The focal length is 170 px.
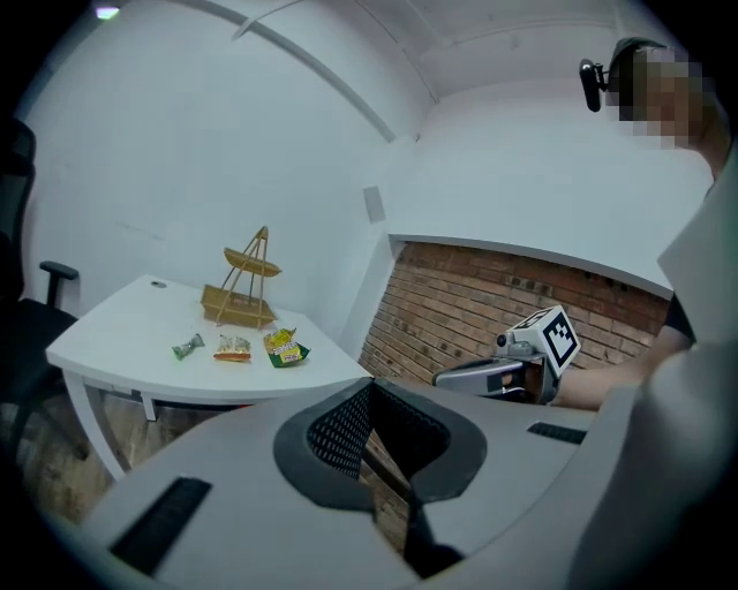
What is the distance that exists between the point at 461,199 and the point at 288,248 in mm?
940

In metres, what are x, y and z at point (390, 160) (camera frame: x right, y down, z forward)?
(0.127, -0.867, 0.957)

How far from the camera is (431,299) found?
93.3 cm

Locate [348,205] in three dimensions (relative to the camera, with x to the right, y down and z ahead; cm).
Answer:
(-13.5, -55.4, 100.6)

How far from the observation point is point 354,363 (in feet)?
2.02

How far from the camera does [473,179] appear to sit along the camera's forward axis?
0.75m

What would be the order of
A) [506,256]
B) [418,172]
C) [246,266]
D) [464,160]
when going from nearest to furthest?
[246,266] → [506,256] → [464,160] → [418,172]

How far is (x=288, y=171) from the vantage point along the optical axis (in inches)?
28.81

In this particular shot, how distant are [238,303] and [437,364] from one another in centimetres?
95.4

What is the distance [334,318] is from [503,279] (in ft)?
3.18

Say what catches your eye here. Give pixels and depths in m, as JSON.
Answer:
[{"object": "packets", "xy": [233, 348], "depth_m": 0.330}]

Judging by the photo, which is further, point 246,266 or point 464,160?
point 464,160

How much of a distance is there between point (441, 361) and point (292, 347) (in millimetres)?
692

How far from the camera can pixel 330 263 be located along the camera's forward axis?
40.72 inches

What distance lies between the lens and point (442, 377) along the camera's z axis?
174 mm

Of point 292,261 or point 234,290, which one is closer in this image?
point 234,290

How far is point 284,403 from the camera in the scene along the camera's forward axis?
0.238 feet

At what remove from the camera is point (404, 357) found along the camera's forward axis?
0.95 meters
